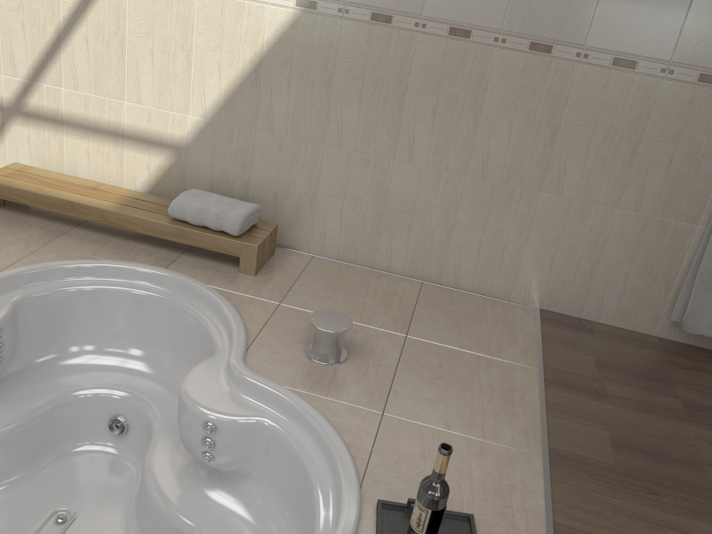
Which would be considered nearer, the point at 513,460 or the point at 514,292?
the point at 513,460

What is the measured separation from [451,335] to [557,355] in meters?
0.41

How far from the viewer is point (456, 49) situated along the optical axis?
2.61 meters

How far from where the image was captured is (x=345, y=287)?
283cm

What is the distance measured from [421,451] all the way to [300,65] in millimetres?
1610

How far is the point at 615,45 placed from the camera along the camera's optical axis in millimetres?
2495

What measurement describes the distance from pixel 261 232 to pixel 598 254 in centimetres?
139

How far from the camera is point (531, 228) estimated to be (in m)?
2.83

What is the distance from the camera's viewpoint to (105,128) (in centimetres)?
306

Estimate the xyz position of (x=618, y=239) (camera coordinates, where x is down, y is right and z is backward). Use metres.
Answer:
(-0.11, 1.05, -2.77)

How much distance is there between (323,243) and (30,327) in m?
1.23

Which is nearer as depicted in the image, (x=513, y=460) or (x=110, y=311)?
(x=513, y=460)

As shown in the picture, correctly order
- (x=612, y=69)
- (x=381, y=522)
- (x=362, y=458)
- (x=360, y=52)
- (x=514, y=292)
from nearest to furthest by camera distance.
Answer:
(x=381, y=522)
(x=362, y=458)
(x=612, y=69)
(x=360, y=52)
(x=514, y=292)

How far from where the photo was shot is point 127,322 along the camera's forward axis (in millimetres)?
2707

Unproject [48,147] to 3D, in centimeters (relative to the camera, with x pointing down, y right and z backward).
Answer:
(-56, -143, -316)

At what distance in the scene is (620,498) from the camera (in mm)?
1942

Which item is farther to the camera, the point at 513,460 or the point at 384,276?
the point at 384,276

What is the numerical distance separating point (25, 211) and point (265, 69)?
1.24 m

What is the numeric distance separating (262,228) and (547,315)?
1.26 metres

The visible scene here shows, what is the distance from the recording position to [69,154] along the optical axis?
10.3ft

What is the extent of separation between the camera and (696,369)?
2696 mm

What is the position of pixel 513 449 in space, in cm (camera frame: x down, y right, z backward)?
(55, 47, -207)

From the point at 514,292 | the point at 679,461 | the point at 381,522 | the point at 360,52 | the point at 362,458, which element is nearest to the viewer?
the point at 381,522
